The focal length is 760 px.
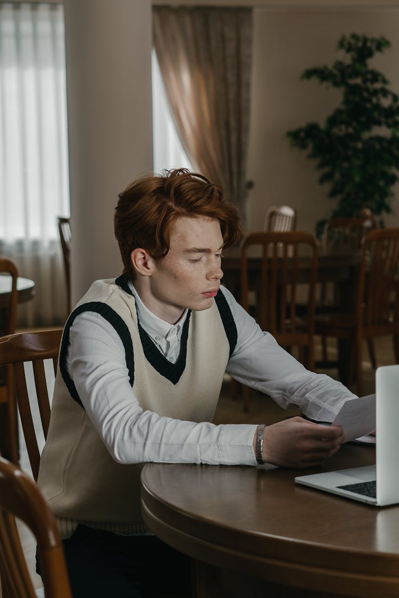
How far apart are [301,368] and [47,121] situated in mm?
5539

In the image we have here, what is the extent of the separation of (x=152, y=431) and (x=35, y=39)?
19.7ft

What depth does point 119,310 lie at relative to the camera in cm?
137

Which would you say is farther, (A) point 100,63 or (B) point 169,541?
(A) point 100,63

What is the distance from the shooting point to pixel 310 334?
12.8 feet

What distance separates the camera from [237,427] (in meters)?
1.19

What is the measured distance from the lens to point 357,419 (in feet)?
3.92

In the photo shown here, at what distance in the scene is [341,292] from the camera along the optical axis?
4469 mm

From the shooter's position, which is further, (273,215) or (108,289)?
(273,215)

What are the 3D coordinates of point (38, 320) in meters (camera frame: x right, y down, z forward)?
(-1.42, 0.19, 6.73)

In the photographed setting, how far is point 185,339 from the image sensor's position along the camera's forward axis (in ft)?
4.79

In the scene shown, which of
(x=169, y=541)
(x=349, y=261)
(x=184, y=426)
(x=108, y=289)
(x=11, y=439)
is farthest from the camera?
(x=349, y=261)

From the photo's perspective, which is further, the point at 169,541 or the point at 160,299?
the point at 160,299

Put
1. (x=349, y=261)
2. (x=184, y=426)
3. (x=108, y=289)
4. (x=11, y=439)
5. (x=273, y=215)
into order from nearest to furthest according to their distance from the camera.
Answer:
(x=184, y=426)
(x=108, y=289)
(x=11, y=439)
(x=349, y=261)
(x=273, y=215)

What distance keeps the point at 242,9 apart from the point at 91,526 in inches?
246

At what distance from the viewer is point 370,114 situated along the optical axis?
21.6 feet

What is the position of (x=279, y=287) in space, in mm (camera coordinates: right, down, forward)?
(490, -74, 4703)

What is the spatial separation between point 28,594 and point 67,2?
9.27 ft

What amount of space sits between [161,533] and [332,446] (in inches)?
11.9

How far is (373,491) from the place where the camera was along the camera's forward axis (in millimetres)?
1035

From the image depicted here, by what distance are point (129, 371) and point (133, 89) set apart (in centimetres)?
212

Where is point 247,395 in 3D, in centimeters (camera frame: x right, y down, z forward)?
(25, 50, 395)

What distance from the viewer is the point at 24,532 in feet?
8.61
